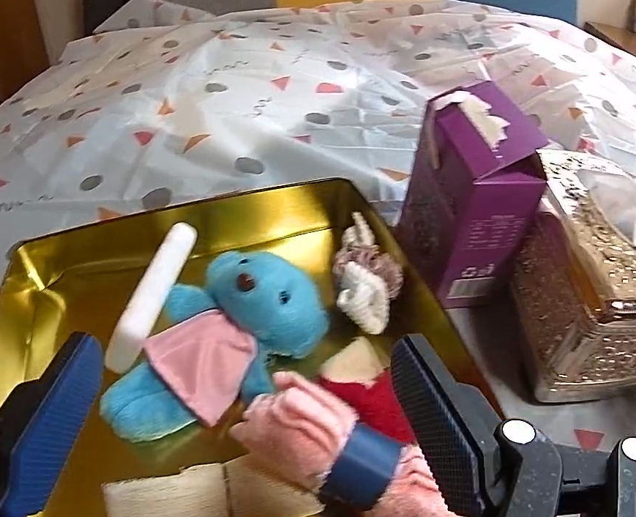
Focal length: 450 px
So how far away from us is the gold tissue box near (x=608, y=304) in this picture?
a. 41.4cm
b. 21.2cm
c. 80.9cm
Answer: b
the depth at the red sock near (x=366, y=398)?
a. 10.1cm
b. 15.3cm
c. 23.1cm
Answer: c
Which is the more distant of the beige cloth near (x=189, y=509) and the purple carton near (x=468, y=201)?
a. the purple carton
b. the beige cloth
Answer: a
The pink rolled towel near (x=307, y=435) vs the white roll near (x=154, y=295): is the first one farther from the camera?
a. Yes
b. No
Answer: b
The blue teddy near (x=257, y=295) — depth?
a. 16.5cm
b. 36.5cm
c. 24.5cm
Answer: c
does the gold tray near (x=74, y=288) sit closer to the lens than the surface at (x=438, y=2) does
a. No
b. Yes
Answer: b
